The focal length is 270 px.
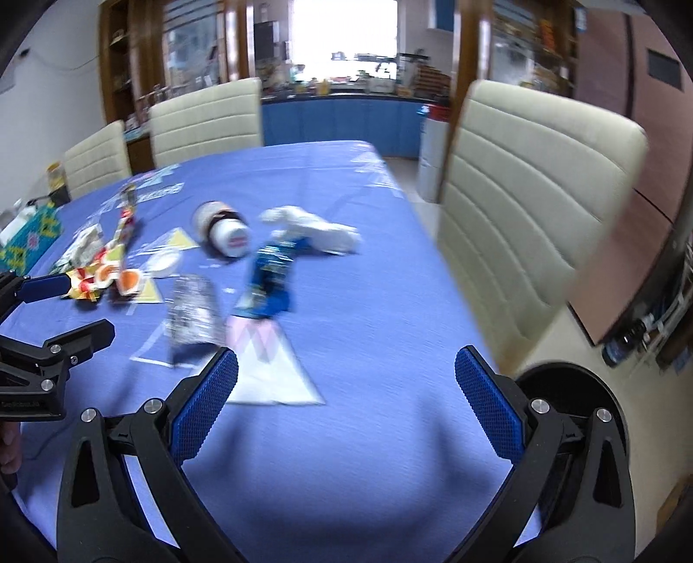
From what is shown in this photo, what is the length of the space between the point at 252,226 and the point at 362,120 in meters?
2.939

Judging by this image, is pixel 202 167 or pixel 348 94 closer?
pixel 202 167

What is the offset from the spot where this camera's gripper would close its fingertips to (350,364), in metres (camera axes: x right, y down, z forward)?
(0.002, 0.018, 0.032)

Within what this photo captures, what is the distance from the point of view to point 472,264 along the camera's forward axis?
1.538 feet

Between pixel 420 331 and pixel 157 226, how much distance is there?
36.1cm

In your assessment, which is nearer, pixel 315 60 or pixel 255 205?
pixel 255 205

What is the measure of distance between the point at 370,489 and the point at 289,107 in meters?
3.206

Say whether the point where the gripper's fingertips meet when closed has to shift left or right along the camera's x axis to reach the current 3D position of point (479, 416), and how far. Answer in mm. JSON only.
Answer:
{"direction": "right", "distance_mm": 50}

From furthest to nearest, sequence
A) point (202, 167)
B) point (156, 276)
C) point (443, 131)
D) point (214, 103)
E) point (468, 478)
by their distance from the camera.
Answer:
point (443, 131) → point (214, 103) → point (202, 167) → point (156, 276) → point (468, 478)

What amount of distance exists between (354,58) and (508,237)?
3.308 metres

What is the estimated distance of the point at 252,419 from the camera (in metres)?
0.132

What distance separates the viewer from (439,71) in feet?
8.188

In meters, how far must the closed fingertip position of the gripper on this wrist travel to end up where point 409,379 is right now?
0.052

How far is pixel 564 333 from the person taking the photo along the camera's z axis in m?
1.028

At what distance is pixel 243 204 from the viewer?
331 mm

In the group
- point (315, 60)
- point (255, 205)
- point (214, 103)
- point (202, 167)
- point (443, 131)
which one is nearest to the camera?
point (255, 205)

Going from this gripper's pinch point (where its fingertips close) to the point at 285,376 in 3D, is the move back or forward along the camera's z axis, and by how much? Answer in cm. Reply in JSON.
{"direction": "forward", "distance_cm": 2.5}

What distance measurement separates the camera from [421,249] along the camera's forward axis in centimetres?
25.8

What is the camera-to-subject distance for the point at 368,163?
1.464 ft

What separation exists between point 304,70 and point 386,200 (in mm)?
3372

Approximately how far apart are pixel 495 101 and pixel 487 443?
19.75 inches

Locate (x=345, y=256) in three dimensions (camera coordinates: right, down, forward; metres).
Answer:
(0.000, -0.020, 0.244)

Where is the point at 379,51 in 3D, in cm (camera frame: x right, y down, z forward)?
(42.0, -281.0, 240.6)

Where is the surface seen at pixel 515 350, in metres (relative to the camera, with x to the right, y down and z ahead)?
(0.255, 0.108, 0.332)

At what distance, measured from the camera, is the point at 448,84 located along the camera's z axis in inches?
101.55

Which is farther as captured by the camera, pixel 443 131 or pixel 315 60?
pixel 315 60

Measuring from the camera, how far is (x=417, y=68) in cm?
251.7
